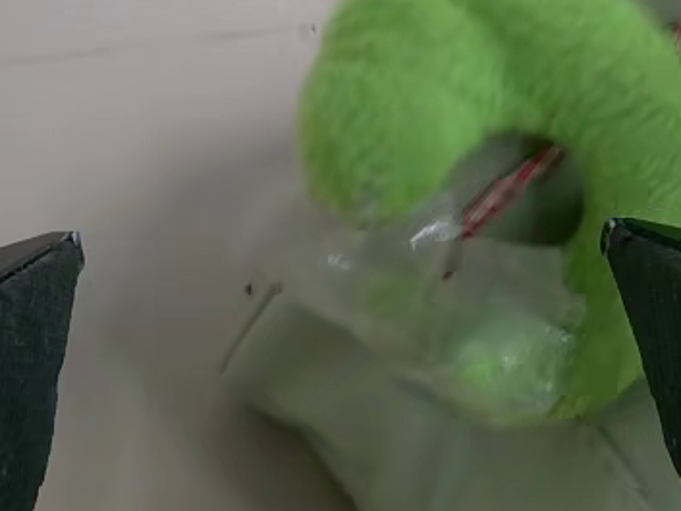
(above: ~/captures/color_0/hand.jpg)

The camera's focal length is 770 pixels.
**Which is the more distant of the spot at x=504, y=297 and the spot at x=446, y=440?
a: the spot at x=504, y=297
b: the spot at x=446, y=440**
b

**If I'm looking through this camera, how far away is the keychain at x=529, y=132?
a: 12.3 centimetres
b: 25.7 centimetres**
a

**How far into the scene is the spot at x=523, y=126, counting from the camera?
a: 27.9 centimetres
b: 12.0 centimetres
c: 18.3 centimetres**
b

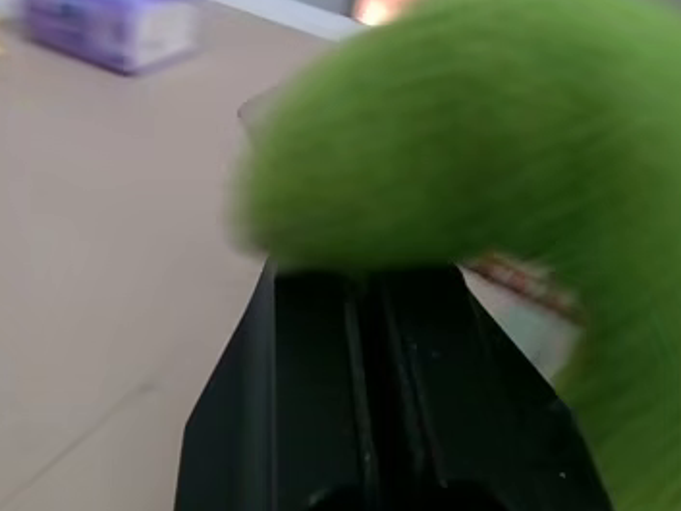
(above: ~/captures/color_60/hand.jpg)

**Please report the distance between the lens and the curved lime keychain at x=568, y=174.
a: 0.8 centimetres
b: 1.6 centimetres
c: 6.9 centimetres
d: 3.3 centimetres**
c

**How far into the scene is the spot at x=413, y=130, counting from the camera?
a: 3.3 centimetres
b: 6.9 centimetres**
b

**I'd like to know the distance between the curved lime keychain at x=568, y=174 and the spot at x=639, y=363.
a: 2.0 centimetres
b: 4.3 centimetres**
a

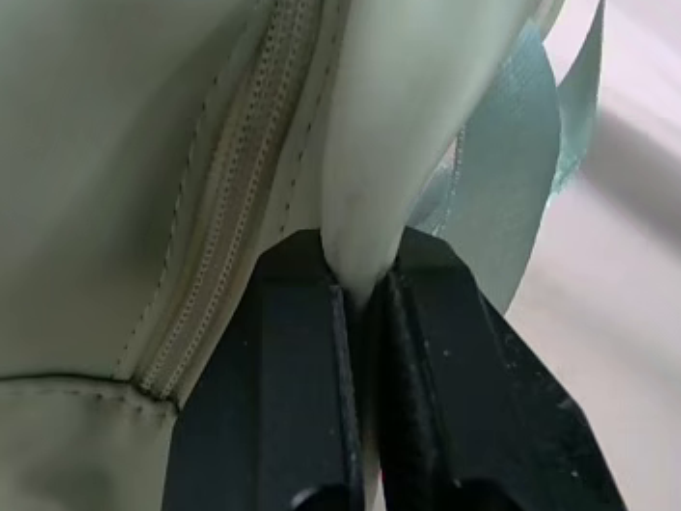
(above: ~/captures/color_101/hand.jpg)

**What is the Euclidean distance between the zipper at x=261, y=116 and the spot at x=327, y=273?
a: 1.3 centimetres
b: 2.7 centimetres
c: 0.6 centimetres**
b

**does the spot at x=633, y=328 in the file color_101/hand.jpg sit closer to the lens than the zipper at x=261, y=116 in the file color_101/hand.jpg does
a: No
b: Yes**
a

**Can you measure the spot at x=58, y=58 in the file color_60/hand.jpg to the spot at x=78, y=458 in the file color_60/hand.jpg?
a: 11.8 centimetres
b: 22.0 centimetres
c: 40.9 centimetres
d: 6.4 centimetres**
c

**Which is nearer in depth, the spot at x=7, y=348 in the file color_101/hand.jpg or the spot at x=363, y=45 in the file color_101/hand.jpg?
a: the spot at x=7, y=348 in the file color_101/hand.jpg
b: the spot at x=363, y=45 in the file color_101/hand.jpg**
b

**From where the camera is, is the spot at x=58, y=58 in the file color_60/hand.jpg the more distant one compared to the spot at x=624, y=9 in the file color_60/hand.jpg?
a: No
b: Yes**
b

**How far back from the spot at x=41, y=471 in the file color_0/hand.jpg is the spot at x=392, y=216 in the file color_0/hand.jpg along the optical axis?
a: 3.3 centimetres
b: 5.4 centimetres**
a

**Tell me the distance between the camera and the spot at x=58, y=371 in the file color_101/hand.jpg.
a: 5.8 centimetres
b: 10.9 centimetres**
b

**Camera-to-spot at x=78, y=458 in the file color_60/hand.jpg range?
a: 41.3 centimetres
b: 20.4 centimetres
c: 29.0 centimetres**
c

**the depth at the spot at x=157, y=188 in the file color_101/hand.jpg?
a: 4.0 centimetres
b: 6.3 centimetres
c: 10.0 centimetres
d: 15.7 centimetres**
c

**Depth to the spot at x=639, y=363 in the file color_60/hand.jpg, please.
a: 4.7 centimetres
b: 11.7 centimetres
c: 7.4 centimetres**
c

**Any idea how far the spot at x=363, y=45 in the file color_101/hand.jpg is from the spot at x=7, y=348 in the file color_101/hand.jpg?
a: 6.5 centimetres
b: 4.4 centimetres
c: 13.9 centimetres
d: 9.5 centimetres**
a

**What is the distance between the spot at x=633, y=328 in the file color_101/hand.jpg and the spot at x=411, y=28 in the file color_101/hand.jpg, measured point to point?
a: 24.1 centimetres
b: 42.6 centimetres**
a

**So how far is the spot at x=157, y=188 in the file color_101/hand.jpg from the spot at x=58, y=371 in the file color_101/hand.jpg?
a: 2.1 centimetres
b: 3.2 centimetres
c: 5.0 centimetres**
b

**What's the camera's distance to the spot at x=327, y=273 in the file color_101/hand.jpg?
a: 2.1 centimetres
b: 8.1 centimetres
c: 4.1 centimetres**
b

